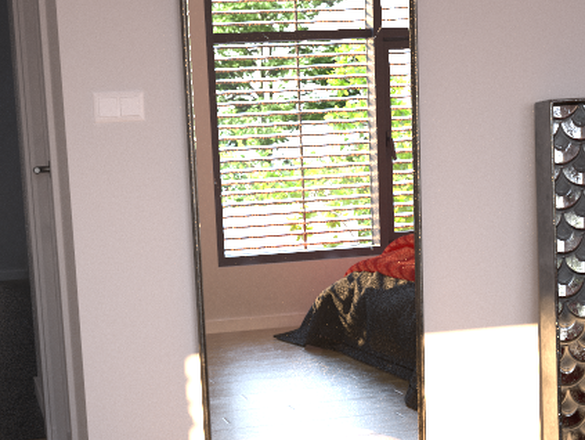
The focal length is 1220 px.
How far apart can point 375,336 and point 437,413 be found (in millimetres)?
324

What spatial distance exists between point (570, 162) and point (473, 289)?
465 millimetres

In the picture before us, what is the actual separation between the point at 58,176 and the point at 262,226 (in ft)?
2.17

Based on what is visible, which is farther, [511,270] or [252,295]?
[511,270]

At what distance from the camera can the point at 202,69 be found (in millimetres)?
3465

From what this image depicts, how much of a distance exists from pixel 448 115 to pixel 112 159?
3.28ft

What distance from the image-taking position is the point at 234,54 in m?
3.49

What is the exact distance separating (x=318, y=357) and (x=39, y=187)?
1594mm

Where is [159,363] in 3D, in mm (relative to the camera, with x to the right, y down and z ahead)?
(-382, 410, 3490)

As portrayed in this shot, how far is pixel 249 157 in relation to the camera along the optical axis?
3.51 m

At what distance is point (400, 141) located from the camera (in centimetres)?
363

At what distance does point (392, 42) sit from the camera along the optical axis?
3.61m

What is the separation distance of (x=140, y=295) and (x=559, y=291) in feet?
4.09

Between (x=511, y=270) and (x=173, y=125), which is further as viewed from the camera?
(x=511, y=270)

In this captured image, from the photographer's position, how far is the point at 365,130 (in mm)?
3602

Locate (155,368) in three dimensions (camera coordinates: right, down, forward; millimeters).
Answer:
(-394, 426, 3487)

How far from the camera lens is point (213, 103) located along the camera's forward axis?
11.4ft

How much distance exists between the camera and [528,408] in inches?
150

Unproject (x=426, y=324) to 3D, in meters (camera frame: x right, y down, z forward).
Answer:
(0.40, 0.32, 3.70)

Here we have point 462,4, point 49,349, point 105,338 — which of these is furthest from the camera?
point 49,349

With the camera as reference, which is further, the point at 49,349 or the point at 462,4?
the point at 49,349

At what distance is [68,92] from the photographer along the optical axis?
11.1 ft

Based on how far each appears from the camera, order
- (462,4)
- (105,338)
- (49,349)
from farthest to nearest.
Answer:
(49,349), (462,4), (105,338)
